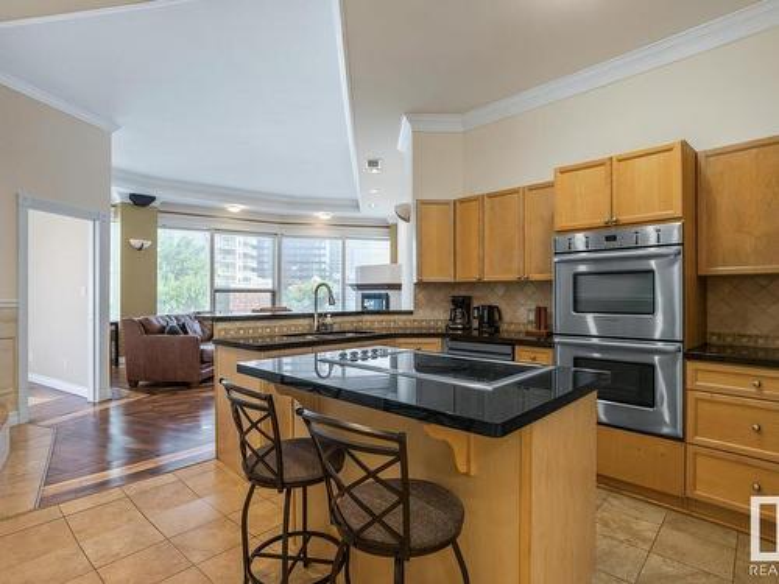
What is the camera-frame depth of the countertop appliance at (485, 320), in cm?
395.7
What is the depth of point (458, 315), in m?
4.168
